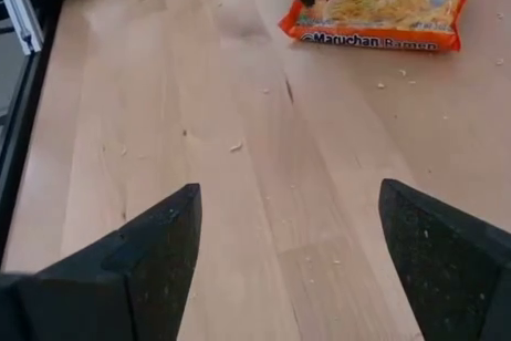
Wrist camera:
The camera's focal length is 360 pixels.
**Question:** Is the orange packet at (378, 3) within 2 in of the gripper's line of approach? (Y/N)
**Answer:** N.

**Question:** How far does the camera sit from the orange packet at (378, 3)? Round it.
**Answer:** 12 in.

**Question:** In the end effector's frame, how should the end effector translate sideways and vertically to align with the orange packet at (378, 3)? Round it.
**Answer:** Right: 3 in and up: 2 in.

